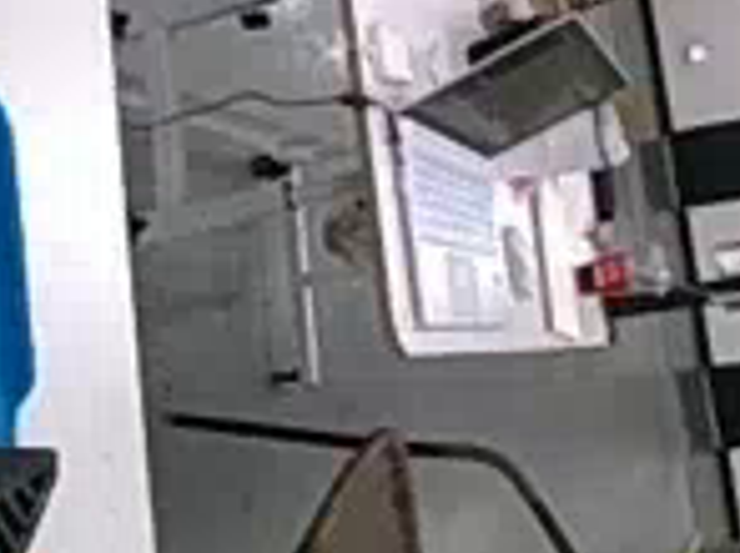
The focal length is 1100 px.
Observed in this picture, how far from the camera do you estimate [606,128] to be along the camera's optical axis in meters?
1.575

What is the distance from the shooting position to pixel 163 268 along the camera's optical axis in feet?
6.756

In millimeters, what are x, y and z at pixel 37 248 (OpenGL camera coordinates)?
(-162, 15, -553)

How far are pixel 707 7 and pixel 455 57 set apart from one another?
7.304m

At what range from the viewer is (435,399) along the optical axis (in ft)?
11.123

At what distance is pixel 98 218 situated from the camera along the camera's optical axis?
1.981ft

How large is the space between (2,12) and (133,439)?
9.23 inches

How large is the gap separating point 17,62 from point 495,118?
88.5 cm

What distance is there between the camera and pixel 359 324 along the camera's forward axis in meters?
2.892

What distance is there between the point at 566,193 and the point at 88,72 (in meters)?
1.491

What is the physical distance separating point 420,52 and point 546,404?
11.599 ft

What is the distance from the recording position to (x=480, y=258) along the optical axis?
1.432 meters

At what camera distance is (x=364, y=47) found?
1.183 meters

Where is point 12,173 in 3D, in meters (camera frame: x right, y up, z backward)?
(-0.136, 0.041, -0.427)

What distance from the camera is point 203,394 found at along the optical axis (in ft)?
7.005

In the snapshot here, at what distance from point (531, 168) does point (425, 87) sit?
30.2 centimetres

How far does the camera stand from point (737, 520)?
30.536ft

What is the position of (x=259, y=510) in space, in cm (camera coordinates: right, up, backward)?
(-21.2, -45.4, -225.4)
